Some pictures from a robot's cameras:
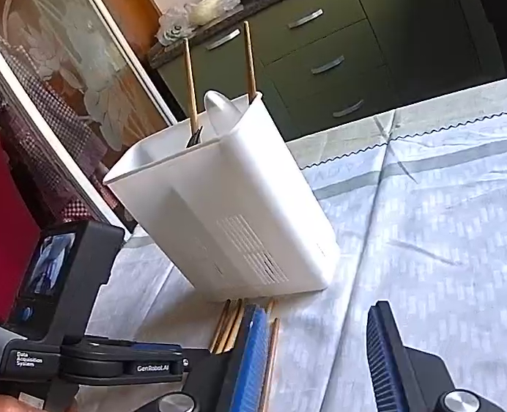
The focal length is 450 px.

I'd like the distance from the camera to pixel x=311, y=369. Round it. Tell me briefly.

Close to 0.30 metres.

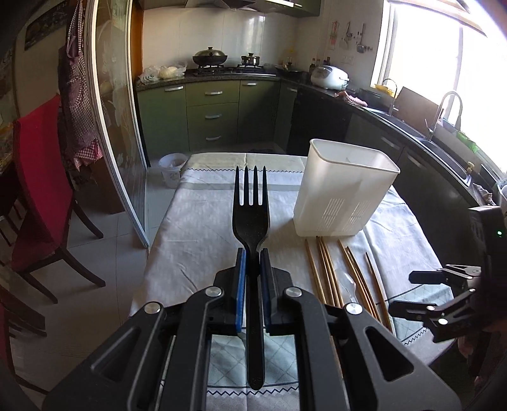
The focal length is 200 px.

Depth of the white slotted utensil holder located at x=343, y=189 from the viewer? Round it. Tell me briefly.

Approximately 0.25 metres.

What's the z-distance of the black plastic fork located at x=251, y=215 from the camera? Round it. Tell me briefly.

I'd estimate 0.14 metres.

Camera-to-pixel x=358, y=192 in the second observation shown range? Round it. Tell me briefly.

It's roughly 0.25 metres from the lens.

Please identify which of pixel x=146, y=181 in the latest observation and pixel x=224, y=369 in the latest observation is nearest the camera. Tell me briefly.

pixel x=224, y=369 in the latest observation

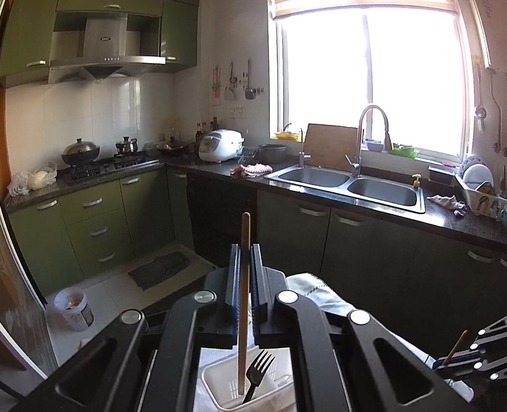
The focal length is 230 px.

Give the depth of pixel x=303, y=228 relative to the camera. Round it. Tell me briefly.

It's roughly 1.05 metres from the lens.

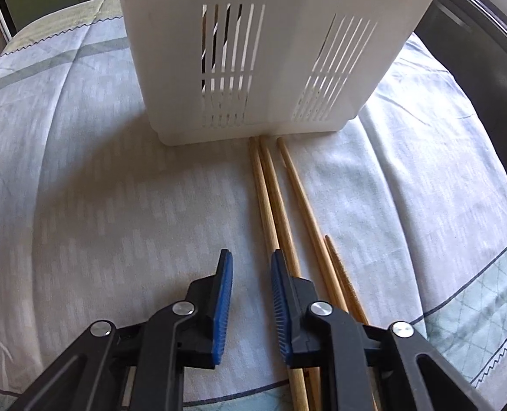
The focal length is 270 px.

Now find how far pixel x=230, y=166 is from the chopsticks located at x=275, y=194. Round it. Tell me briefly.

0.03 metres

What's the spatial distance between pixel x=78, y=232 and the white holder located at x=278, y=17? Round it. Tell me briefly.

That's roughly 0.15 metres.

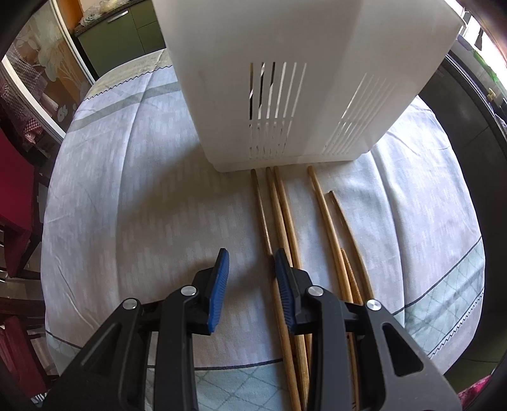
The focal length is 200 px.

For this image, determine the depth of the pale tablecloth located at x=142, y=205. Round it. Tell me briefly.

0.14 metres from the camera.

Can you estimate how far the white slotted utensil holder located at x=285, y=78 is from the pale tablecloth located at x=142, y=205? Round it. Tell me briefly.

My estimate is 0.14 metres.

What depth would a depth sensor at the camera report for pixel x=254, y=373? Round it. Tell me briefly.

About 0.10 metres from the camera.

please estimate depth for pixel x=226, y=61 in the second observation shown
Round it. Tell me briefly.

Estimated at 1.63 metres.

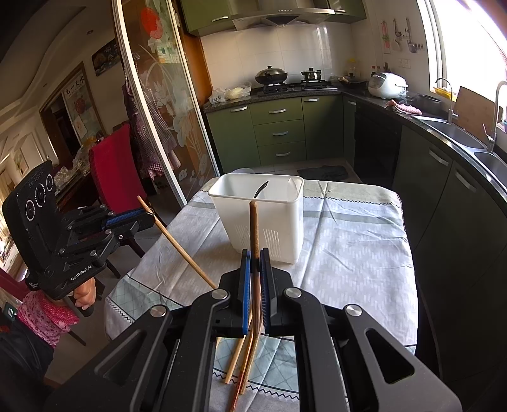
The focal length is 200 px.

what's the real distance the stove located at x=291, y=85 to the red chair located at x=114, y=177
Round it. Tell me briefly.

About 1.76 metres, straight-line.

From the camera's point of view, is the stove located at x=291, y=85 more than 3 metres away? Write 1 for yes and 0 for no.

0

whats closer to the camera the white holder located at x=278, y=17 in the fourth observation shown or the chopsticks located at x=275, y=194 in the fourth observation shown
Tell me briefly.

The white holder, I think.

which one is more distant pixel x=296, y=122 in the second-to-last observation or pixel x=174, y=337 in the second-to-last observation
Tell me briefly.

Pixel x=296, y=122 in the second-to-last observation.

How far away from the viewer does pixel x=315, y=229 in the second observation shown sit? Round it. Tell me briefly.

It's 0.31 metres away.

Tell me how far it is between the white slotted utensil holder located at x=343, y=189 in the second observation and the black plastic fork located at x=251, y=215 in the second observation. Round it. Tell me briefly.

roughly 0.17 metres

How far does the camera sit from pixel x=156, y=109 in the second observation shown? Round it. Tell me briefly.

It's roughly 1.29 metres from the lens.

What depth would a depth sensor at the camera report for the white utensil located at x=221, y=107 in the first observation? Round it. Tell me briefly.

I'd estimate 0.34 metres.

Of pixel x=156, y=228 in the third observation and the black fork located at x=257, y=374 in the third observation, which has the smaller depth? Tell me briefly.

It looks like the black fork located at x=257, y=374 in the third observation is nearer.

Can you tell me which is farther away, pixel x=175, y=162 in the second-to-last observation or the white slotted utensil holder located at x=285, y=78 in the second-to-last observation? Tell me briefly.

Pixel x=175, y=162 in the second-to-last observation is deeper.

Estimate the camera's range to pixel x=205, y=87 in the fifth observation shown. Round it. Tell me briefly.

Estimated at 0.07 metres.

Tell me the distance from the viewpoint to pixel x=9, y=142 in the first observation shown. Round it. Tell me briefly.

The camera is 1.25 metres from pixel x=9, y=142 in the first observation shown.

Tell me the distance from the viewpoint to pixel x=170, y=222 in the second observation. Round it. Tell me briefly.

It's about 0.33 metres away.

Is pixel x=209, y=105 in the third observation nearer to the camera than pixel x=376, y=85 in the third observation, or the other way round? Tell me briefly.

It looks like pixel x=376, y=85 in the third observation is nearer.

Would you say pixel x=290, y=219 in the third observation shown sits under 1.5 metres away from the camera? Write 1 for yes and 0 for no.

1

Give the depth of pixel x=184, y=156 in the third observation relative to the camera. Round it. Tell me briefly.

It's roughly 1.76 metres from the lens.

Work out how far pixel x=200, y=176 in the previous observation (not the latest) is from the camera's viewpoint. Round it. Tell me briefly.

I'd say 0.15 metres.

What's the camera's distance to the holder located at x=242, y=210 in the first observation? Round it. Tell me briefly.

The camera is 0.32 metres from the holder located at x=242, y=210 in the first observation.

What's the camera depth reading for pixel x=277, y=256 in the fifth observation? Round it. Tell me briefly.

About 0.12 metres from the camera.

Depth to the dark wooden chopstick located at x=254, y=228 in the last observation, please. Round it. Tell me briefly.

About 0.13 metres from the camera.

